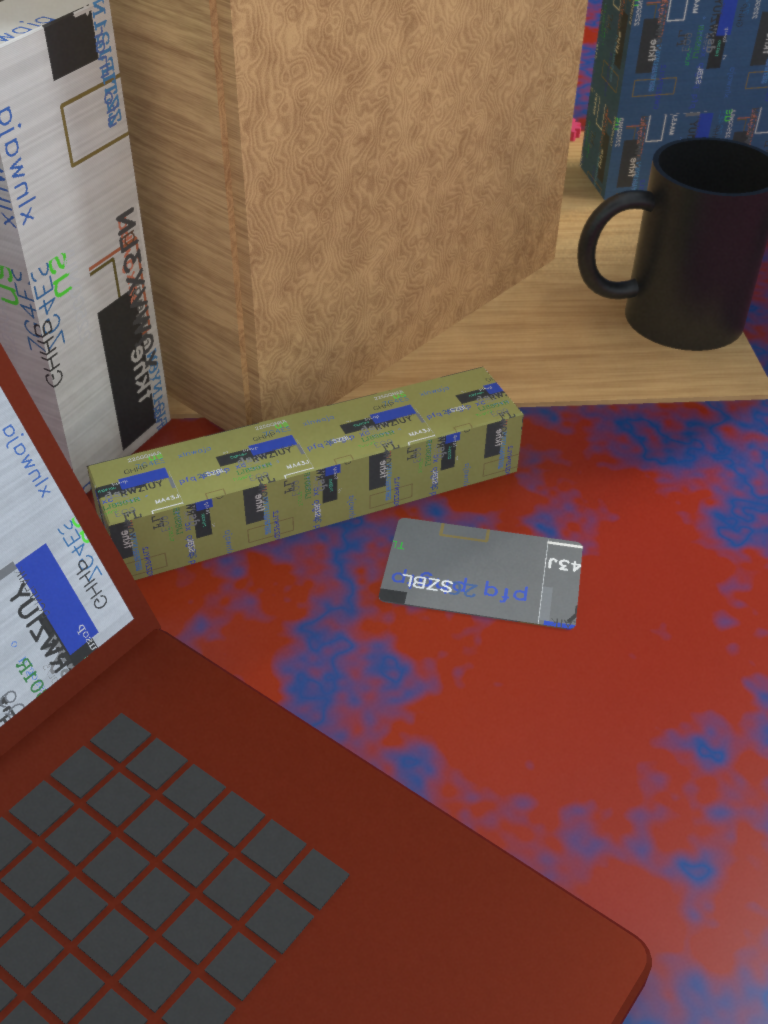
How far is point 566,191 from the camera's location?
769 millimetres

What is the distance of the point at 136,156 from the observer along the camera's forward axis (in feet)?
1.654

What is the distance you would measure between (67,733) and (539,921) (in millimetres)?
186

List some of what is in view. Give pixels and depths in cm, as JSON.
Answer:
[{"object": "card", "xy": [483, 573], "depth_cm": 50.5}, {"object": "mug", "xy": [689, 243], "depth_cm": 59.0}]

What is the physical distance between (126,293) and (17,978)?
0.291m

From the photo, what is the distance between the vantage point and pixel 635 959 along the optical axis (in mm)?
363

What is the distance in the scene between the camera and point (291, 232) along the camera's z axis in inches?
19.86

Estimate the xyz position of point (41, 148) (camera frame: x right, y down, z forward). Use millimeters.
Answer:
(-132, -140, 434)

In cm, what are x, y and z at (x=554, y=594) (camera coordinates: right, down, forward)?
(7.5, 3.6, 49.6)

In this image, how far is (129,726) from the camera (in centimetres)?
42.7

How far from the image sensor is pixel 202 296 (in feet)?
1.725

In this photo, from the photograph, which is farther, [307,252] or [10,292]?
[307,252]

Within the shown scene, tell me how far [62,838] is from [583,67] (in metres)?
0.779

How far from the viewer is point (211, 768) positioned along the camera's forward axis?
1.360ft

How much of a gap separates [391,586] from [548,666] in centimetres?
7.8

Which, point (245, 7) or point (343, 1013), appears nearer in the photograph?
point (343, 1013)

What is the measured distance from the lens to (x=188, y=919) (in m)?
0.370
